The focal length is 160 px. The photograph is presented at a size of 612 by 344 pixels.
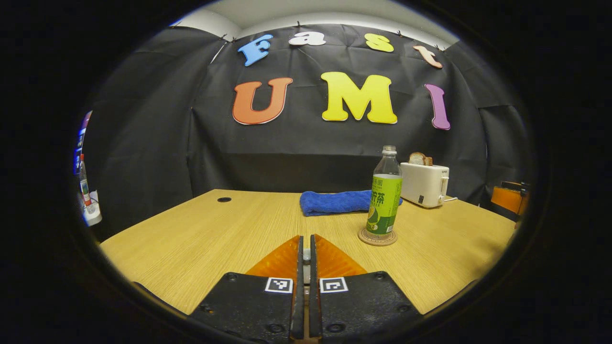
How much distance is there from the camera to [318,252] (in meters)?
0.11

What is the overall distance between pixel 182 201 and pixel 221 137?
43.4cm

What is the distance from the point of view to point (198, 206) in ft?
1.32

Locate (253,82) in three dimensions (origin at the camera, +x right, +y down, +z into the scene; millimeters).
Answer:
(-275, -550, 617)

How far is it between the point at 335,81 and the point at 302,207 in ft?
2.07

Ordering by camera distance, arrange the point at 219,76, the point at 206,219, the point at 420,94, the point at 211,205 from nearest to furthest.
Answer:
the point at 206,219
the point at 211,205
the point at 420,94
the point at 219,76

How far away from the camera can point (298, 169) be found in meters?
0.64

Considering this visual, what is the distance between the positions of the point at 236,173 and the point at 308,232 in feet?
1.65

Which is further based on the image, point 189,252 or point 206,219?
point 206,219

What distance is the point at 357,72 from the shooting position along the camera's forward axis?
54.9cm

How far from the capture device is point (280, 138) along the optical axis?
0.62m

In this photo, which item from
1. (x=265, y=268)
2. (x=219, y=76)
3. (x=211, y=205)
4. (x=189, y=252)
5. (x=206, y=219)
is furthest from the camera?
(x=219, y=76)

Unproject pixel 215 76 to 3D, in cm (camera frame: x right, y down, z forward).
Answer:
(-53.4, -66.3, 59.0)

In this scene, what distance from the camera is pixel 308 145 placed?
24.24 inches

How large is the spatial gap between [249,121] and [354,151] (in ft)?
1.61

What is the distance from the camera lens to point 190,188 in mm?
647

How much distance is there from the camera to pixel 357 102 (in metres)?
0.57

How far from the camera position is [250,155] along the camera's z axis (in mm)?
638

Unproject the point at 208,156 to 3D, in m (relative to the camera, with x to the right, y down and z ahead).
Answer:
(-0.500, -0.112, 0.656)

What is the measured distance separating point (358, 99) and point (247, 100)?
52.6cm

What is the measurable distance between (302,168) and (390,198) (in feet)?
1.42

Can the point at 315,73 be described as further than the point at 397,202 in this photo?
Yes

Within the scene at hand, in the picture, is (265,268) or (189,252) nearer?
(265,268)
